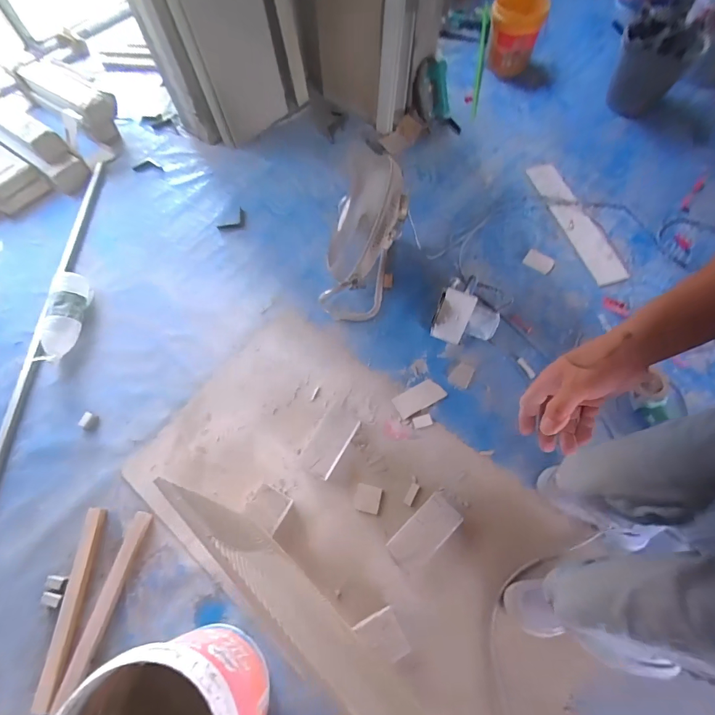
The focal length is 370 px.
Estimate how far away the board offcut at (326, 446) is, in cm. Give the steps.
Opposite edges: (349, 407), (309, 472)
Physical size ≈ 22.0 cm
Apparent size = √((349 − 309)² + (472 − 407)²) = 76 px
Depth = focal length × physical size / apparent size = 370 × 22.0 / 76 = 107.1 cm
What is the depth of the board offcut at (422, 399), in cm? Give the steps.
Opposite edges: (396, 410), (440, 386)
Physical size ≈ 15.5 cm
Apparent size = √((440 − 396)² + (410 − 386)²) = 50 px
Depth = focal length × physical size / apparent size = 370 × 15.5 / 50 = 114.7 cm
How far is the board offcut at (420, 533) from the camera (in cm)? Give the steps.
Opposite edges: (452, 505), (396, 563)
Physical size ≈ 20.9 cm
Apparent size = √((452 − 396)² + (563 − 505)²) = 81 px
Depth = focal length × physical size / apparent size = 370 × 20.9 / 81 = 95.5 cm
